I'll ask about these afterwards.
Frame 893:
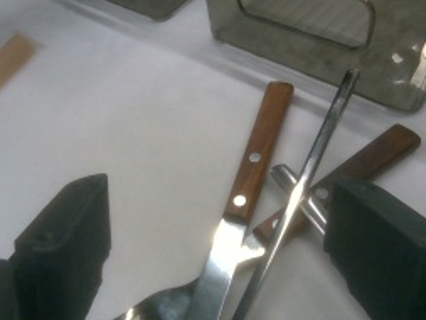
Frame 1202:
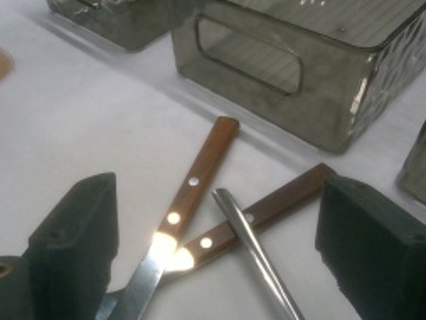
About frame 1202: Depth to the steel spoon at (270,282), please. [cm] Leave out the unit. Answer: 17.9
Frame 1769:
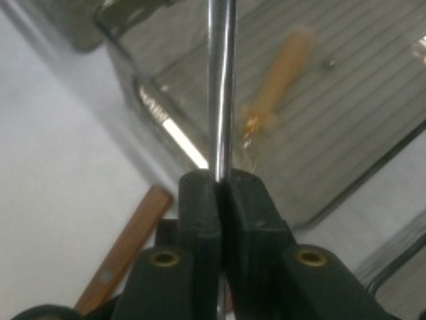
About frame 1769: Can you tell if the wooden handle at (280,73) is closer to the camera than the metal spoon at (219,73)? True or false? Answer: false
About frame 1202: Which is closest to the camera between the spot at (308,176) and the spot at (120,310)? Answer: spot at (120,310)
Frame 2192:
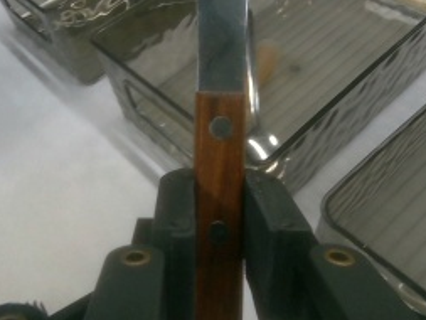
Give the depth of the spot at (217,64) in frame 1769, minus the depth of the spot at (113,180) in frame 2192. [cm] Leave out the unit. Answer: -17.3
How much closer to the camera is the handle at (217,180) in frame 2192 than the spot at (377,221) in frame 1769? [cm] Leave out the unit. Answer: 14.1
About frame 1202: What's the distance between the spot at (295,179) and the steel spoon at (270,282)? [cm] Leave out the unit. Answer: 6.3
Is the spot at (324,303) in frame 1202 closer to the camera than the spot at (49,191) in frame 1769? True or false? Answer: true
